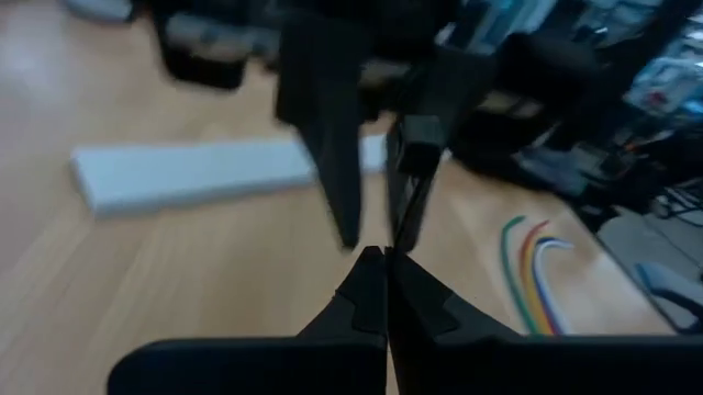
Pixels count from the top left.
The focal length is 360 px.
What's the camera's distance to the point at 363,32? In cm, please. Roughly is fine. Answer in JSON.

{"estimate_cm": 13}

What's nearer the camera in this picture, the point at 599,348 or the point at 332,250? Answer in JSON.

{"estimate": "point at 599,348"}

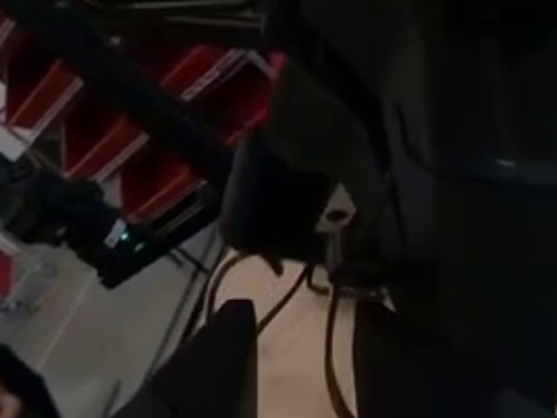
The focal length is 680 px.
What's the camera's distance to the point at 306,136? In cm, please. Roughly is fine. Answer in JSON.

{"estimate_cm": 15}

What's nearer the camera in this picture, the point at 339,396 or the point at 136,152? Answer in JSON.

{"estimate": "point at 339,396"}

